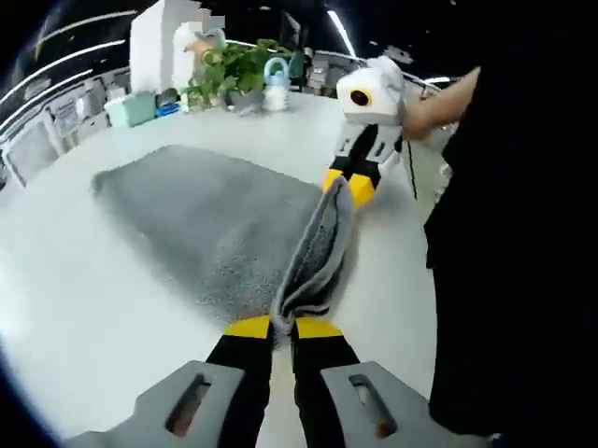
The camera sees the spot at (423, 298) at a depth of 6.0 inches.
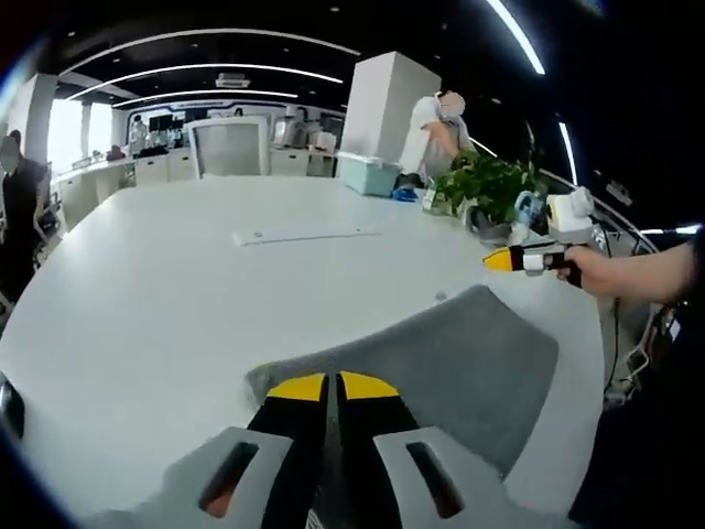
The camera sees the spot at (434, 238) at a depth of 21.1 inches.
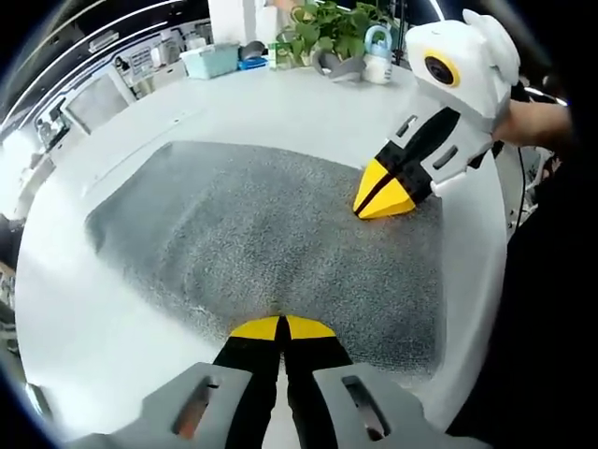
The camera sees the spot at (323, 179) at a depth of 7.5 inches.
